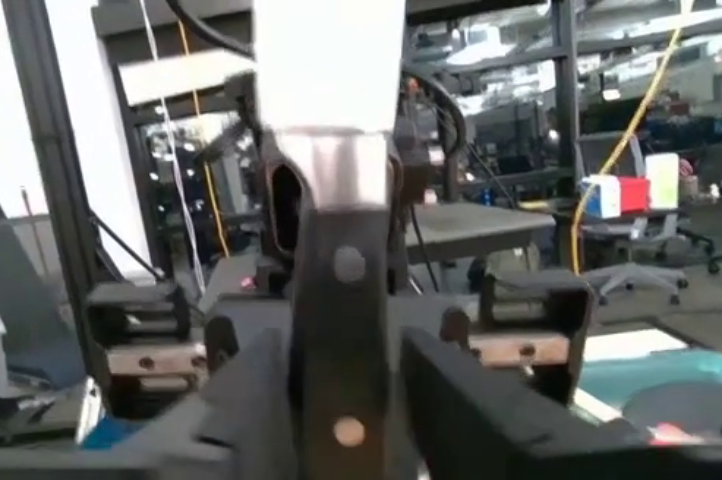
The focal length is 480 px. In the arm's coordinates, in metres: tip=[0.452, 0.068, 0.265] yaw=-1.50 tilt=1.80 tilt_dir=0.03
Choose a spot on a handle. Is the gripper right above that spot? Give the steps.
Handle: pixel (341, 351)
Spot straight below the gripper: (350, 342)
Offset right in the image ≈ -0.003 m
Offset up in the image ≈ -0.013 m
Image right, in the arm's axes = (cos(yaw), sin(yaw)) = (cos(-1.50), sin(-1.50)) = (0.071, -0.997)
Image up, in the arm's axes = (-sin(yaw), cos(yaw)) = (0.997, 0.071)
Move = offset right * image right + offset up * image up = -0.003 * (0.071, -0.997) + (-0.013) * (0.997, 0.071) = (-0.013, 0.002) m
Target = tip + move = (0.452, 0.068) + (-0.013, 0.002) = (0.439, 0.070) m
Length of the move = sqrt((-0.013)^2 + 0.002^2) = 0.013 m
Lined up (within 0.02 m)? 0.013 < 0.02, so yes
